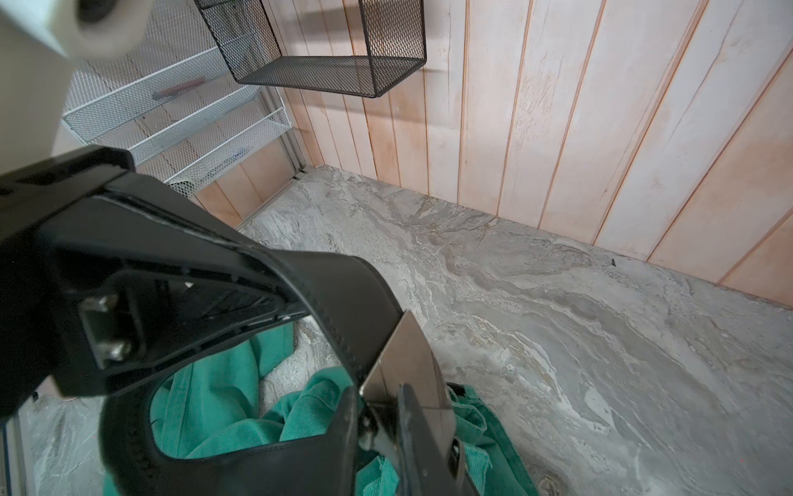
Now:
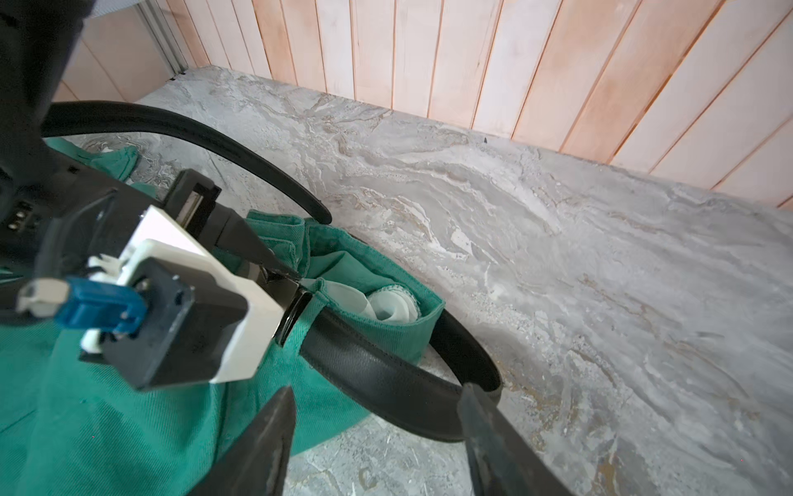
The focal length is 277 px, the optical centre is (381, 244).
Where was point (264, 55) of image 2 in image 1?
[373, 162]
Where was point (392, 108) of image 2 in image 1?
[498, 215]
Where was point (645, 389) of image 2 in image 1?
out of view
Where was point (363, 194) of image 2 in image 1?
[477, 326]
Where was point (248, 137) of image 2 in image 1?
[362, 247]
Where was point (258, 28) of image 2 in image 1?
[370, 144]
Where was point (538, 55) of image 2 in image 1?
[689, 190]
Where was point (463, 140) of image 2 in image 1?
[584, 260]
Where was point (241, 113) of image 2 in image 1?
[353, 218]
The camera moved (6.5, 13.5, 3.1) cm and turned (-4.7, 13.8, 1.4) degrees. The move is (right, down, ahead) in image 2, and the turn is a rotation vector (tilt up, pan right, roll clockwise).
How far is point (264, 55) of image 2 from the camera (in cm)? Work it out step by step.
Match in image 1: (373, 162)
Lens distortion: small, but non-square pixels can throw off triangulation
Depth by eye ≈ 56.0 cm
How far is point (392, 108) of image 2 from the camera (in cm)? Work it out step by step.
Match in image 1: (498, 215)
Lens distortion: small, but non-square pixels can throw off triangulation
Depth by eye ≈ 51.2 cm
